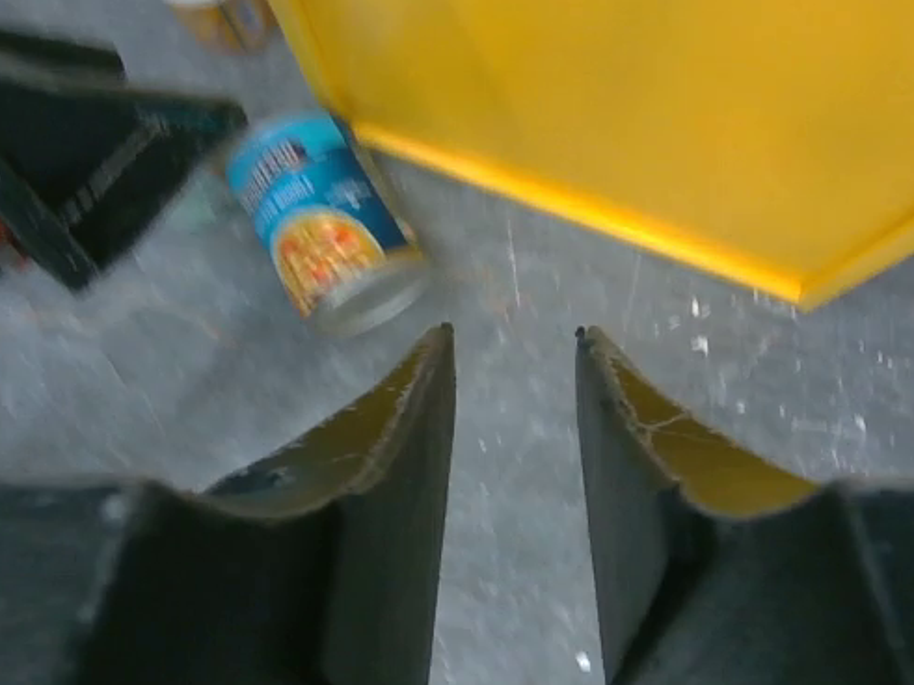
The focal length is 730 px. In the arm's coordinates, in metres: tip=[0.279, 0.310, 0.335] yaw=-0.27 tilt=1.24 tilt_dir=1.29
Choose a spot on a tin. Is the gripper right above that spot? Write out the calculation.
Tin: at (350, 265)
Going straight down, the gripper lands at: (506, 469)
Gap right in the picture ~ -0.086 m
Gap up in the picture ~ 0.101 m
Picture right, in the arm's axes = (cos(yaw), sin(yaw)) = (cos(-0.27), sin(-0.27)) = (0.964, -0.267)
Picture up, in the arm's axes = (-sin(yaw), cos(yaw)) = (0.267, 0.964)
Move = gap right * picture right + gap up * picture up = -0.086 * (0.964, -0.267) + 0.101 * (0.267, 0.964) = (-0.056, 0.120) m
Goal = tip + move = (0.279, 0.310) + (-0.056, 0.120) = (0.223, 0.430) m
Length of the move = sqrt((-0.056)**2 + 0.120**2) = 0.132 m
Lined up (within 0.02 m)? 0.132 >= 0.02, so no
